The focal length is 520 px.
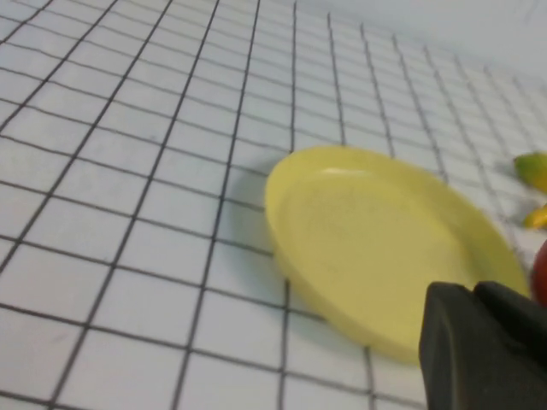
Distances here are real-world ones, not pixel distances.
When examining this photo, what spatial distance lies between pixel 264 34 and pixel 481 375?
22.29 inches

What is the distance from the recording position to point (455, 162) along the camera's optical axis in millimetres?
500

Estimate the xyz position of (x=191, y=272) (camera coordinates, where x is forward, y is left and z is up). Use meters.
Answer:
(0.286, 0.044, -0.031)

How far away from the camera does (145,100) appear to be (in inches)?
15.93

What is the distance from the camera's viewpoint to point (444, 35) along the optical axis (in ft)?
2.463

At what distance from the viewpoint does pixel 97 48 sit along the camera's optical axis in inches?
17.44

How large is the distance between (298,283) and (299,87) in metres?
0.283

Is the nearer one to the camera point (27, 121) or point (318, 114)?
point (27, 121)

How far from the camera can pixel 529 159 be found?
0.505 metres

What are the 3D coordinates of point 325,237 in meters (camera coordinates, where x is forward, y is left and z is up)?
(0.343, -0.036, -0.014)

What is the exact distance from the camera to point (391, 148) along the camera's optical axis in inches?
18.85

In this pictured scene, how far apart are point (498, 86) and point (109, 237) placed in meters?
0.626

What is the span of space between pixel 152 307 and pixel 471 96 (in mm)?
542

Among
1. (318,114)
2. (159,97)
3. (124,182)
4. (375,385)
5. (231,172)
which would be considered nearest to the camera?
(375,385)

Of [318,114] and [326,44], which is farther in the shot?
[326,44]

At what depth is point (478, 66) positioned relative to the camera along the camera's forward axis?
76.8 cm

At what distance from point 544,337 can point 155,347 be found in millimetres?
190

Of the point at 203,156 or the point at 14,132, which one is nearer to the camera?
the point at 14,132

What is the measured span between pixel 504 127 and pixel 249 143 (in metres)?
0.359

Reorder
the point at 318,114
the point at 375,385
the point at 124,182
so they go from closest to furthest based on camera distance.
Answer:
the point at 375,385 → the point at 124,182 → the point at 318,114

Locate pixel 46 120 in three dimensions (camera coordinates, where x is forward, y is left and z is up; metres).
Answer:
(0.347, 0.148, 0.064)

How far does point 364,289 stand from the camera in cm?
31.9

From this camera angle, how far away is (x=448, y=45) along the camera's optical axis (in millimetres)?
760
